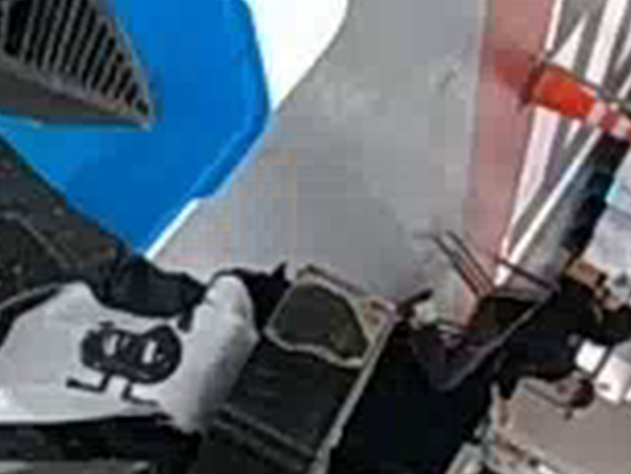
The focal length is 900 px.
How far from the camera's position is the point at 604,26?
5969 mm

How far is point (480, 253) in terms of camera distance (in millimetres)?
6409

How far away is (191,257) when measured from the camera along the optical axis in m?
2.681

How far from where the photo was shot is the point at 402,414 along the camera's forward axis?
498.7cm

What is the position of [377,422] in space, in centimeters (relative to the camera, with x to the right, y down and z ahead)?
(36.3, 106.3, 504.4)

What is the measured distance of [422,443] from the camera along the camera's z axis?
495.1 cm

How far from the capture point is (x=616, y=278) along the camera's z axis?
28.997ft

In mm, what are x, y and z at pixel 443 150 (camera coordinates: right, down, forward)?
(635, -419, 4348)

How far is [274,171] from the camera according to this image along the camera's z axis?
2857 millimetres

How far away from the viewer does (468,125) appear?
444.2 cm

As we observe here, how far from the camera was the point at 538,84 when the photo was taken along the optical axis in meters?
4.948
